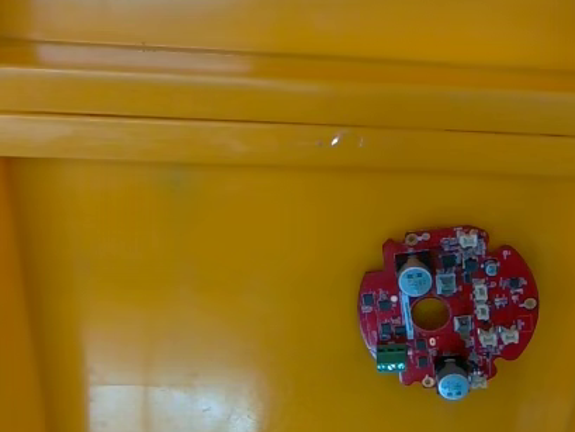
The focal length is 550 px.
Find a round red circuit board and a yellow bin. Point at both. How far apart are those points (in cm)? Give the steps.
Round red circuit board: pixel (449, 310), depth ≈ 28.2 cm
Yellow bin: pixel (211, 82), depth ≈ 18.5 cm
Offset across the image ≈ 13.5 cm
Depth offset = 28.2 - 18.5 = 9.7 cm
Straight-line distance = √(offset across the image² + depth offset²) = √(13.5² + 9.7²) = 16.6 cm
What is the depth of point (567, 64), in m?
0.25
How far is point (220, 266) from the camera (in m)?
0.28
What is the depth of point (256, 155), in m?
0.20
